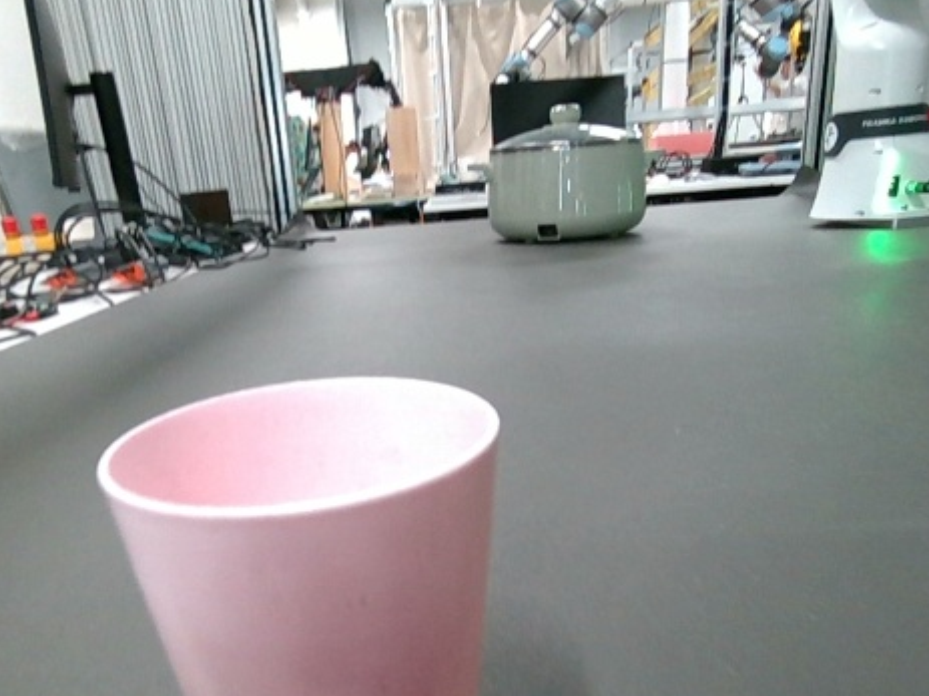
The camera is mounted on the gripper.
**If you stood where the camera is, facing the same way, which way, right or left, would you turn your head to look straight at the pink cup near (305, 522)?
A. left
B. right**
A

**Which vertical edge of the frame is the closest one to the pink cup near (305, 522), right or left?
A. left
B. right**
A

